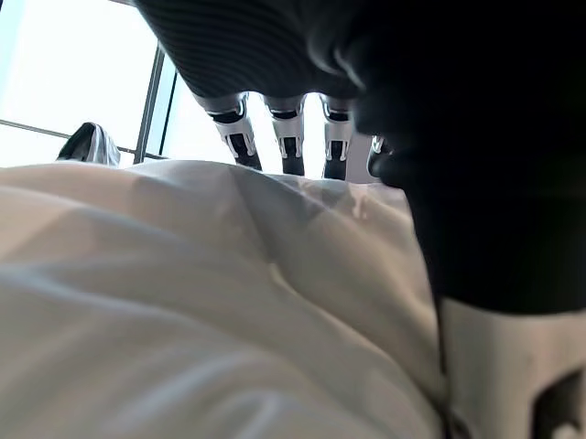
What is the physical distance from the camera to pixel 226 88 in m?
0.089

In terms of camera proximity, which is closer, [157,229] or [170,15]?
[170,15]

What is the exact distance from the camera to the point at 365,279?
8.4 centimetres

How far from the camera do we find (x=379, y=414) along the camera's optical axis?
0.230ft

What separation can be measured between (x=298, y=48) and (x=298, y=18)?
0.042ft

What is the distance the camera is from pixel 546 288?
55mm

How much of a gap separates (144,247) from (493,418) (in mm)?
102

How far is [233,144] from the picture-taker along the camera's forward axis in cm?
14.3

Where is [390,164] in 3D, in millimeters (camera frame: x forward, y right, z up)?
(63, 20, 15)

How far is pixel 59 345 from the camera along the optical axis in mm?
65

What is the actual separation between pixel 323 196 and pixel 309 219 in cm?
1.2

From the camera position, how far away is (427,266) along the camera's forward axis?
0.220ft

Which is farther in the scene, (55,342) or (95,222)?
(95,222)

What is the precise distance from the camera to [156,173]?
0.105 meters

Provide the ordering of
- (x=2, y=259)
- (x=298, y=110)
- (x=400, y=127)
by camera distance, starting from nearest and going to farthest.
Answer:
(x=400, y=127) < (x=2, y=259) < (x=298, y=110)

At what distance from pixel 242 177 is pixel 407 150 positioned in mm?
66

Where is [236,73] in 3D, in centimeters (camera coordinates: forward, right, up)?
(8.2, -1.9, 4.6)

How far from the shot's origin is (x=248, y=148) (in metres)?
0.150

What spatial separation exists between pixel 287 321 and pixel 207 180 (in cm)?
6.1

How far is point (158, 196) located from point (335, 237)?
6.4 cm

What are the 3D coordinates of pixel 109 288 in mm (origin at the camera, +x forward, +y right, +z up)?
(77, -53, -17)

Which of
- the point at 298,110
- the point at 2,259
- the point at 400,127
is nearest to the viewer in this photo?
the point at 400,127
